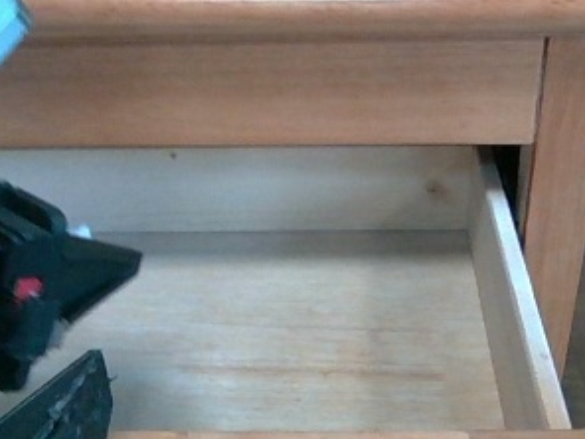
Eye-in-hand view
range to the surface at (x=83, y=250): 11 inches.
the surface at (x=119, y=8) or the surface at (x=246, y=364) in front: The surface at (x=119, y=8).
front-most of the surface at (x=582, y=204), the surface at (x=417, y=256): The surface at (x=582, y=204).
the surface at (x=279, y=277) depth estimate: 20 inches.
Euclidean distance the surface at (x=582, y=204) to the surface at (x=22, y=194): 12 inches.
